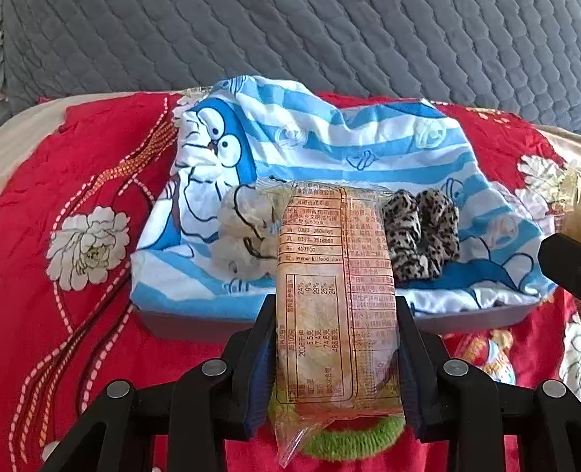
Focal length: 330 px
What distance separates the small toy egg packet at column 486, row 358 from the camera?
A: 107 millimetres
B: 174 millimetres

B

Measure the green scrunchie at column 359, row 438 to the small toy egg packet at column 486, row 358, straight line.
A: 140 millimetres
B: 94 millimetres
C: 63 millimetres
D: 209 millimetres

B

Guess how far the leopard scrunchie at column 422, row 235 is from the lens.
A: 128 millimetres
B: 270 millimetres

B

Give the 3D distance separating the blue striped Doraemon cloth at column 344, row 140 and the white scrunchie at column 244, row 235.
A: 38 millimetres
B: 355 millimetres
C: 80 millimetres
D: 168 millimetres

D

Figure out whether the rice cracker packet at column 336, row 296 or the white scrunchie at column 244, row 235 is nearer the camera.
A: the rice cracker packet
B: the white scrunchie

A

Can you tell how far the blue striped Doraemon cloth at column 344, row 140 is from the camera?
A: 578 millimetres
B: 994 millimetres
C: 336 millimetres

C

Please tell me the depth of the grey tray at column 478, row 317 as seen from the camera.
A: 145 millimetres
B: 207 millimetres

B

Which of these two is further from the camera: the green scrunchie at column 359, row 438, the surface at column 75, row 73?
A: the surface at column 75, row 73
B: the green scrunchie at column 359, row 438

A

